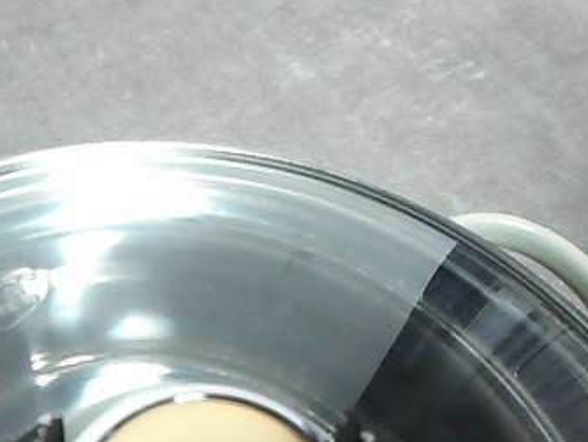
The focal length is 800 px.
Q1. depth from camera for the point at (411, 41)
Give it in cm.
A1. 47.2 cm

Q2. depth from camera for the point at (370, 30)
Give it in cm.
A2. 47.0 cm

Q3. depth from camera for the point at (169, 166)
Give it in cm.
A3. 21.6 cm

